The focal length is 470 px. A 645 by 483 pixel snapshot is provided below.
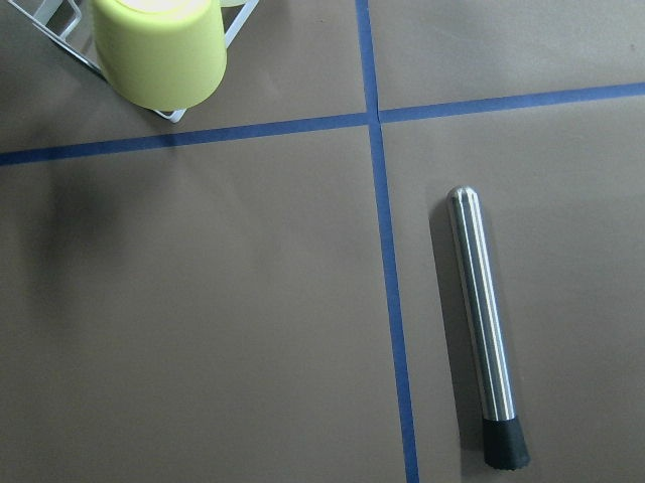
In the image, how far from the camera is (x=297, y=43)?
0.361 metres

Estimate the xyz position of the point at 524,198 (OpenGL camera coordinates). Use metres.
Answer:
(0.155, 0.035, -0.360)

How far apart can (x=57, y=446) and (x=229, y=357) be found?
0.489ft

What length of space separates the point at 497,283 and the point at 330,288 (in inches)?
5.06

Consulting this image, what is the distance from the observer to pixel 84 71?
36.1 cm

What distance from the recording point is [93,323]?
1.182ft

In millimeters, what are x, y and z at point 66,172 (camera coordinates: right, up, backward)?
(-198, 55, -361)

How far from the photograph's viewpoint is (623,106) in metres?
0.360

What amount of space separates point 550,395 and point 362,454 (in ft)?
0.497

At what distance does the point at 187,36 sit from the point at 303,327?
0.716 feet

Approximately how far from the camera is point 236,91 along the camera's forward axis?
0.361 metres

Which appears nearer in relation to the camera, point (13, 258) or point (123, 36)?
point (123, 36)

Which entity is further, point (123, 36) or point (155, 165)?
point (155, 165)

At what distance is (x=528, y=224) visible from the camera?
360 millimetres

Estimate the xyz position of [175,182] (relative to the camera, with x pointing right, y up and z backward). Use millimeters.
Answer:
(-113, 48, -361)

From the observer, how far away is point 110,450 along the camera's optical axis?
0.359 meters

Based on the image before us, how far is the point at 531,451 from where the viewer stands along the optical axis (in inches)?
14.13

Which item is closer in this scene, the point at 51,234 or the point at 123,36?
the point at 123,36

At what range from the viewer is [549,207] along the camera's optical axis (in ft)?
1.181

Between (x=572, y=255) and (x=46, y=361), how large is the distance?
1.355 ft

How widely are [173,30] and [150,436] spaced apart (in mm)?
292
